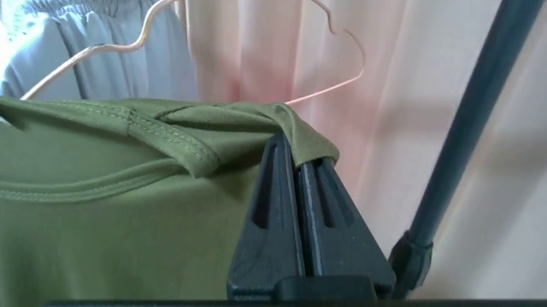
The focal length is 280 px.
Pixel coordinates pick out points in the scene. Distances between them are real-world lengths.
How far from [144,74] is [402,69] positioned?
1.491 ft

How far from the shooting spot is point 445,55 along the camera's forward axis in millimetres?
361

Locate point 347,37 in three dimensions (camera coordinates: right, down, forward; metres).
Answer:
(0.114, -0.177, 0.418)

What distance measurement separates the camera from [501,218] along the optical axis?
16.30 inches

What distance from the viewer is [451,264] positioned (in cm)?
48.2

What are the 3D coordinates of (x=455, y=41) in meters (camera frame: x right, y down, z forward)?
(0.235, -0.145, 0.349)

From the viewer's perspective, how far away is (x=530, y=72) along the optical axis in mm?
334

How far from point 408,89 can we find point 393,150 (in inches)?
3.99

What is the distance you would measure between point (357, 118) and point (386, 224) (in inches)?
8.24

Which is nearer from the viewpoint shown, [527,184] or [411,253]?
[411,253]

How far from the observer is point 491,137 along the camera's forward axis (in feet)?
1.24

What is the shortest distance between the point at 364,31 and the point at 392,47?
0.05m

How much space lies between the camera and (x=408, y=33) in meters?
0.38

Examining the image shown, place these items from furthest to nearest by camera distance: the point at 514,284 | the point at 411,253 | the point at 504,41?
the point at 514,284 → the point at 411,253 → the point at 504,41

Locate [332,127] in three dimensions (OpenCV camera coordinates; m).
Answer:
(0.108, -0.047, 0.492)

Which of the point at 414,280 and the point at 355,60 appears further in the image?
the point at 355,60

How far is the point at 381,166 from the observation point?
475 mm

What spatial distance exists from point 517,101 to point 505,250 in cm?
24.0

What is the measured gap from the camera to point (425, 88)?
0.39 m

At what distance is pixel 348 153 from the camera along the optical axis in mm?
500

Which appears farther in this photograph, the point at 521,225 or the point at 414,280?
the point at 521,225

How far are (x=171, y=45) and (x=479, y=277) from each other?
71.5 centimetres

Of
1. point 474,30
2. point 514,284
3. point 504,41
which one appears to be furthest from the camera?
point 514,284
